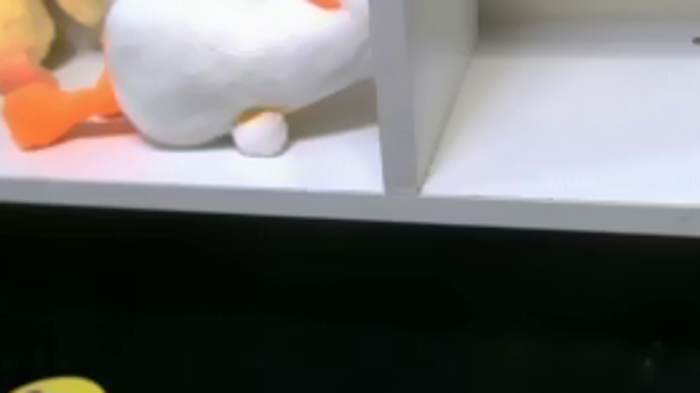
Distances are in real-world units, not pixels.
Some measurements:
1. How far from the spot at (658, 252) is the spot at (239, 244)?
21.4 cm.
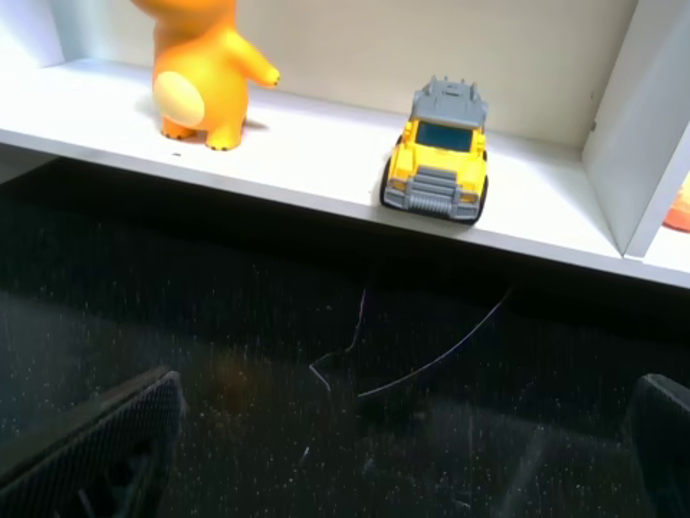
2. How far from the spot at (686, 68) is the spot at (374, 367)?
25.5 cm.
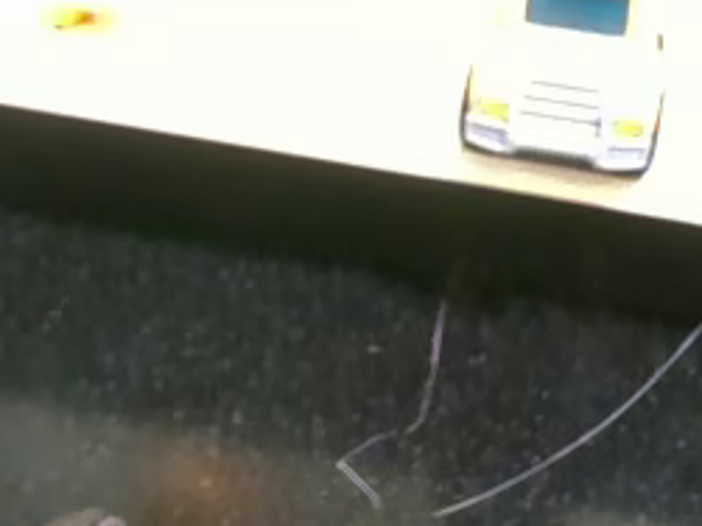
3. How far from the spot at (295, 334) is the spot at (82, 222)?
12.7 cm.
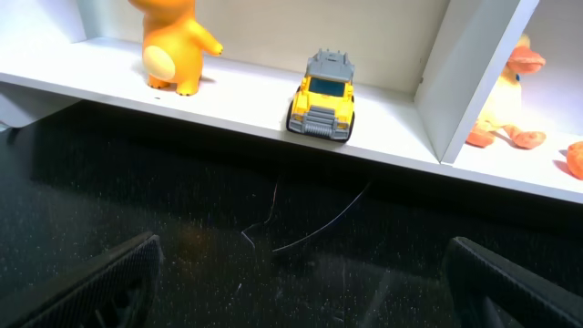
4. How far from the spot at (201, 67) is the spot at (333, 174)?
21.8 cm.
